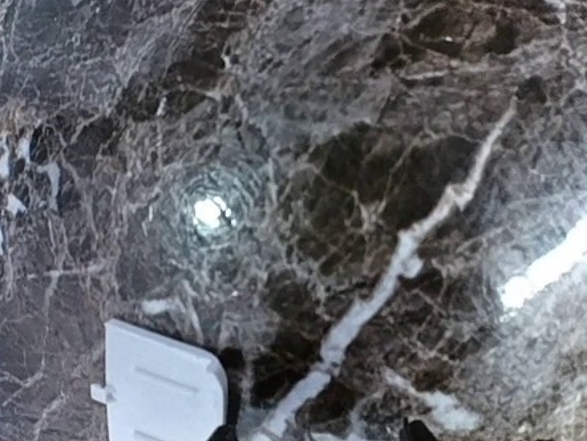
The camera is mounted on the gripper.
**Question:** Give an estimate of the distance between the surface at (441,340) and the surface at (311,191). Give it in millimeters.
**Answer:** 42 mm

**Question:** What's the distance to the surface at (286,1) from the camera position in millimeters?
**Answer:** 82 mm

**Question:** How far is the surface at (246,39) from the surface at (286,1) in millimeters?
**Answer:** 11 mm

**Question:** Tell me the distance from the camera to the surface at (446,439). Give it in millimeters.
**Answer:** 98 mm

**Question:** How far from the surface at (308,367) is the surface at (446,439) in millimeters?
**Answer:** 39 mm

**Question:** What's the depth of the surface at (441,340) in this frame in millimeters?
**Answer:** 92 mm

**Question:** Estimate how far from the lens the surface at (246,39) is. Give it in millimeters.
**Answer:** 85 mm

